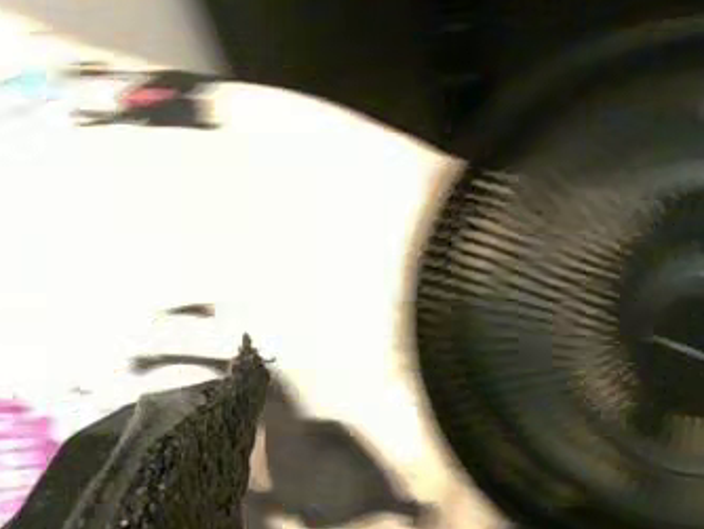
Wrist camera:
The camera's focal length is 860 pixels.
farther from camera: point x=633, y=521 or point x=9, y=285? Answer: point x=9, y=285
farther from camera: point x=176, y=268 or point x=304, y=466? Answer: point x=176, y=268
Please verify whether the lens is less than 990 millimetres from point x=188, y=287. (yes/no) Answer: yes
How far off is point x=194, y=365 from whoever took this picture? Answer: about 478 millimetres
